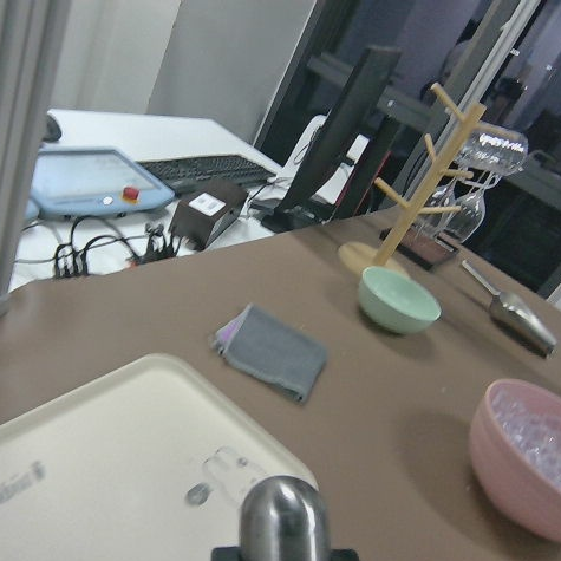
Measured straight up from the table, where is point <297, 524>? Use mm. approximately 239 mm
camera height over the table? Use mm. approximately 362 mm
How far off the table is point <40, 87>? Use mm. approximately 187 mm
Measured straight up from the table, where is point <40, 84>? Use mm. approximately 189 mm
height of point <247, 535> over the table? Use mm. approximately 227 mm
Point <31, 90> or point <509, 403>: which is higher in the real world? point <31, 90>
